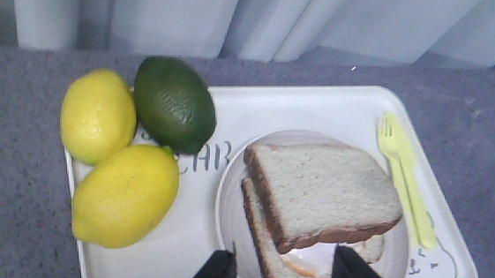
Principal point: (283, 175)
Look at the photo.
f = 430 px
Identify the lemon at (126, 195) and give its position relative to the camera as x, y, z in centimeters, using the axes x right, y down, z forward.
[-10.6, 1.4, 29.5]
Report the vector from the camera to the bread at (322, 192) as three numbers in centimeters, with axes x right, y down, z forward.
[3.5, 1.5, 37.8]
